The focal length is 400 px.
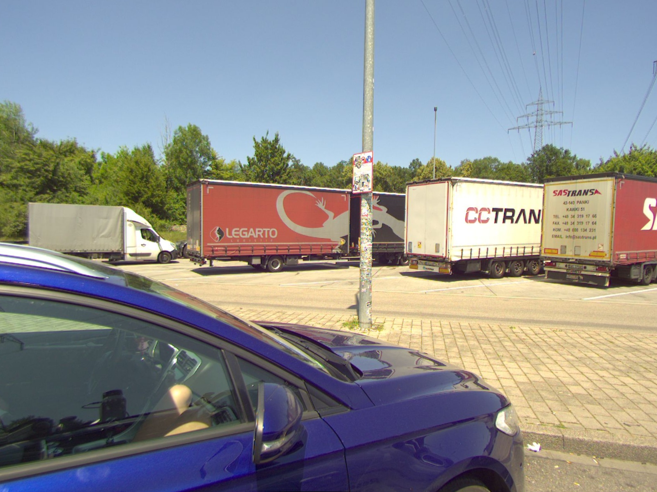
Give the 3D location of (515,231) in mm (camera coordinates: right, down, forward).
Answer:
(8329, -646, 18367)

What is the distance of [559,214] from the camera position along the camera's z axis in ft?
52.7

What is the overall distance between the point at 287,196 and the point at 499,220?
949 cm

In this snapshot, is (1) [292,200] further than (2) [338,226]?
No

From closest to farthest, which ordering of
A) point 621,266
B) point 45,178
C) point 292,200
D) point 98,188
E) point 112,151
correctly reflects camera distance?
point 621,266 < point 292,200 < point 45,178 < point 98,188 < point 112,151

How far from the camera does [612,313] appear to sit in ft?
30.3

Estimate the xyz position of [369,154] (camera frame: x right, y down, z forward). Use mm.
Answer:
(642, -1407, 6506)

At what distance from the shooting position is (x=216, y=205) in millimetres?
17434

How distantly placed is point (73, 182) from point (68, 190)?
30.7 inches

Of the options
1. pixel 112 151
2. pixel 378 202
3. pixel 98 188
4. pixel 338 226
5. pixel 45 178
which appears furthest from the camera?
pixel 112 151

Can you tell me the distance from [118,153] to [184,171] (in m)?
9.05

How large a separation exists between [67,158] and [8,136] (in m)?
7.38

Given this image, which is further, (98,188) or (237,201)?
(98,188)

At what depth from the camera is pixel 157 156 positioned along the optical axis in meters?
44.6

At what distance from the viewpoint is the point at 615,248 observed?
49.1 ft

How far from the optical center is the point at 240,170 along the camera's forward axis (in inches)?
1816

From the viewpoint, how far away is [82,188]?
37.9 meters

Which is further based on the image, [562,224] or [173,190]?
[173,190]

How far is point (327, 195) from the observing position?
20500 millimetres

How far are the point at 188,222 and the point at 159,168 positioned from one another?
93.9 ft

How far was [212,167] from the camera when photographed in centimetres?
4103

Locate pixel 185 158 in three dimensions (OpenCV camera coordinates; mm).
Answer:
(-14265, -8350, 39764)

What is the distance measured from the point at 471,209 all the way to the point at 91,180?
4266 centimetres
